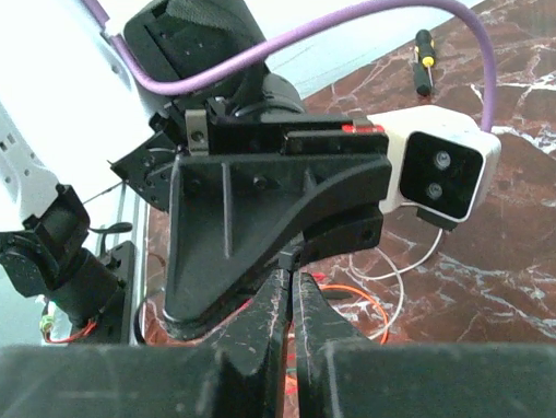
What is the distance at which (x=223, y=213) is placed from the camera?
7.31 inches

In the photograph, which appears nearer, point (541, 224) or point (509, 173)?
point (541, 224)

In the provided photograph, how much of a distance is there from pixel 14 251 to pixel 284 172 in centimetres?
29.4

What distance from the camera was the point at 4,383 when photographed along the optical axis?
32 millimetres

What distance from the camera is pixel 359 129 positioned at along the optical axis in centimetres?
20.4

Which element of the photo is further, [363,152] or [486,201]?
[486,201]

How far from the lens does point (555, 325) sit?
25.5cm

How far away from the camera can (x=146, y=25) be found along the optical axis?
0.769 feet

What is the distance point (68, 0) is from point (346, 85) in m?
0.460

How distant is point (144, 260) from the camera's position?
0.527m

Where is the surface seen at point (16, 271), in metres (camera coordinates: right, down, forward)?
(-0.235, 0.057, 0.389)

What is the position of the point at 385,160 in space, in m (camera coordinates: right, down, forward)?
(0.050, -0.022, 0.199)

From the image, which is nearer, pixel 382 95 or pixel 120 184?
pixel 382 95

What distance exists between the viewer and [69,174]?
0.730m

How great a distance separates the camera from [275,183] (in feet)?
0.658

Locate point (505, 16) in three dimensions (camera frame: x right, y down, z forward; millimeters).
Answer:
(315, -265, 587)

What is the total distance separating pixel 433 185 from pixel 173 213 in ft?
0.437

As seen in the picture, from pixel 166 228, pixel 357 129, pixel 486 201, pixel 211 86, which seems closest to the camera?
pixel 357 129

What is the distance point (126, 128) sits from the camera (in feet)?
0.920

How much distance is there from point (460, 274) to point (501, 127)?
18.7cm

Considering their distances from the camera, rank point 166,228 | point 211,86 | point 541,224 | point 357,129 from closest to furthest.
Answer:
point 357,129 → point 211,86 → point 541,224 → point 166,228

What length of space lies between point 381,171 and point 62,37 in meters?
0.200

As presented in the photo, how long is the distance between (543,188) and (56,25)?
14.33 inches
